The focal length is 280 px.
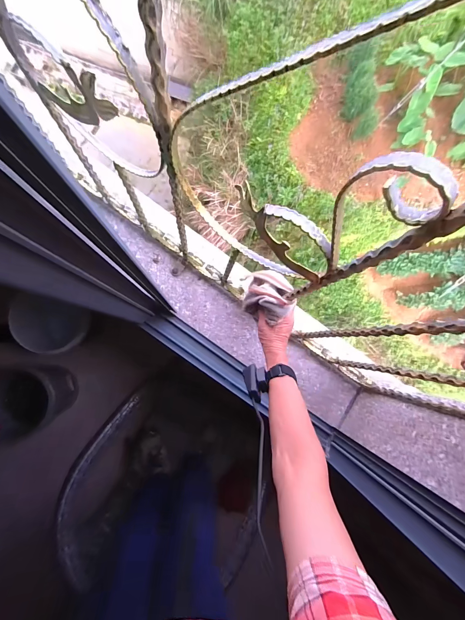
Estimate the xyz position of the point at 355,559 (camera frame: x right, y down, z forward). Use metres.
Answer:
(0.124, 0.250, 0.279)

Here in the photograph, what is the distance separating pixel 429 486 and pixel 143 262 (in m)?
0.782

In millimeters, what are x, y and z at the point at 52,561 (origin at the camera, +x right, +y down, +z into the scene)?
(-523, 731, 808)

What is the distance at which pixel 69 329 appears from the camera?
1225mm

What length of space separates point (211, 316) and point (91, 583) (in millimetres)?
824

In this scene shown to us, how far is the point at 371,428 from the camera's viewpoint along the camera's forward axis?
66.7 centimetres

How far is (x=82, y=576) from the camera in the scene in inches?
30.86

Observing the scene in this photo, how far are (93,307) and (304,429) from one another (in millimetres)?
361

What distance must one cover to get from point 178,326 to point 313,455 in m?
0.457

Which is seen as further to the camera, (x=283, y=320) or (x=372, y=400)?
(x=372, y=400)

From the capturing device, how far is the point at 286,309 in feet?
1.792

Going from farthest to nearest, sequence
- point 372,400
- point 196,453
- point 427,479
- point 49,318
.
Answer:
point 49,318 > point 196,453 > point 372,400 > point 427,479

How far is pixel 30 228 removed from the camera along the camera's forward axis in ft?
0.670

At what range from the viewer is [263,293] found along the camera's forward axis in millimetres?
562

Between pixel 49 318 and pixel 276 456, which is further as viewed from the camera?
pixel 49 318

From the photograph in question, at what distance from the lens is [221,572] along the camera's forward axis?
2.567 feet

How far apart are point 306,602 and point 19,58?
68.1cm

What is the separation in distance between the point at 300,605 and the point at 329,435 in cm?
57.0

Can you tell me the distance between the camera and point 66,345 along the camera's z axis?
1215 millimetres

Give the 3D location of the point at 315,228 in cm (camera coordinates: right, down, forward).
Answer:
(8.8, -8.7, 29.6)

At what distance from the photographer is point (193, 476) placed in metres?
0.998

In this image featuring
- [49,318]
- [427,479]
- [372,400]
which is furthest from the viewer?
[49,318]

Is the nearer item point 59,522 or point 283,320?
point 283,320
